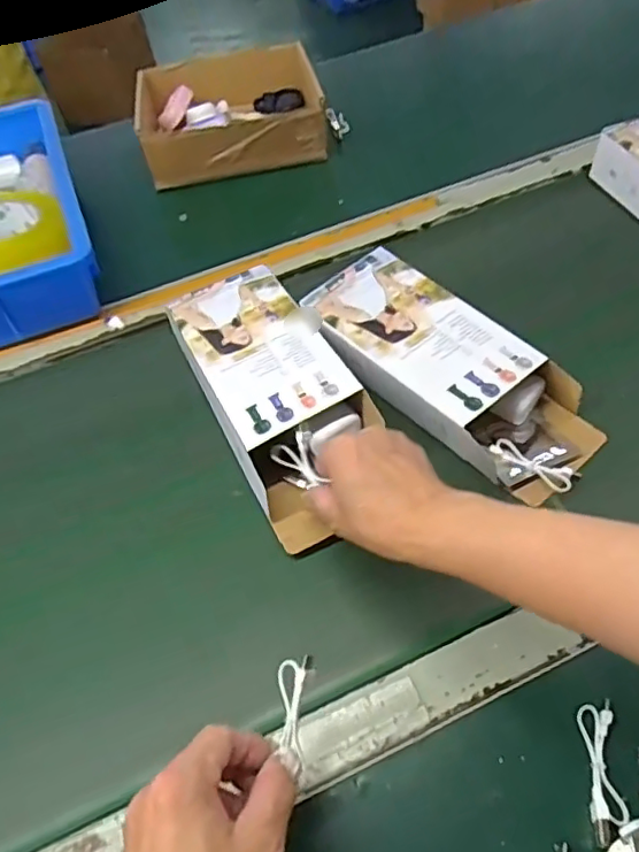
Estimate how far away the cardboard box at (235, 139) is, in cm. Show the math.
Edge pixels: (136, 132), (325, 98)
Physical span ≈ 23.6 cm
Span in the image = √((325 − 136)² + (132 − 98)²) = 192 px
Focal length ≈ 650 px
Distance from the camera = focal length × physical span / span in the image = 650 × 23.6 / 192 = 79.9 cm
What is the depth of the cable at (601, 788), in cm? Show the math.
Edge pixels: (584, 703), (608, 848)
Physical span ≈ 8.4 cm
Span in the image = √((608 − 584)² + (848 − 703)²) = 147 px
Distance from the camera = focal length × physical span / span in the image = 650 × 8.4 / 147 = 37.1 cm
